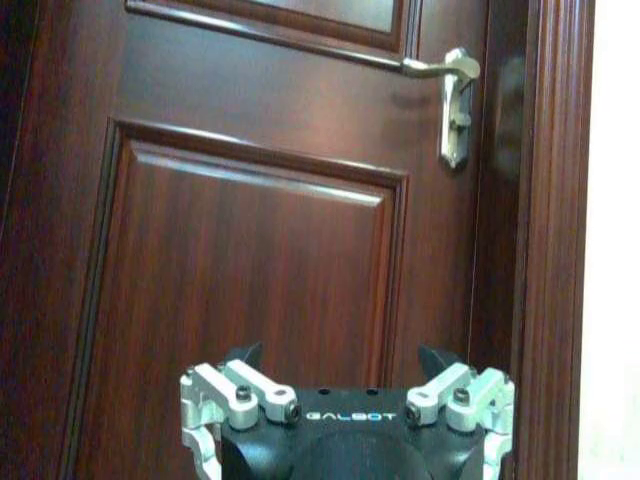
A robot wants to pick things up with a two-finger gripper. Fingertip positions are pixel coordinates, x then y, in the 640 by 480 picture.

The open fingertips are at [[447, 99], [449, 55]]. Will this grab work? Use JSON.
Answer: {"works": true}

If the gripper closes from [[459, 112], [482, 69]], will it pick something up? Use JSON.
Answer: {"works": false, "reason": "blocked"}

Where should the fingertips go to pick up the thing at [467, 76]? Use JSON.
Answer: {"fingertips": [[441, 55], [444, 100]]}

